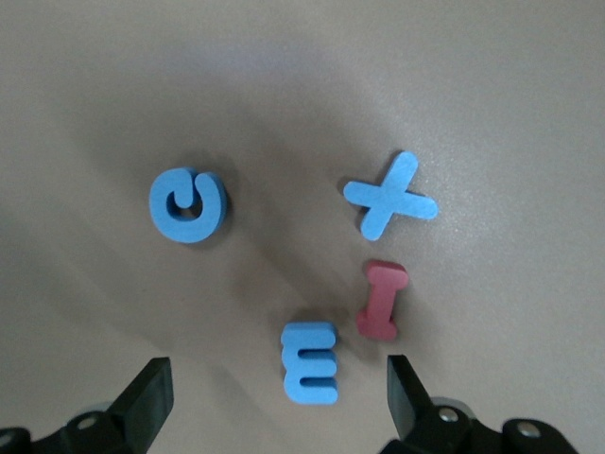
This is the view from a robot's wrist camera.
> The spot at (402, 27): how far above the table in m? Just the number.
0.000
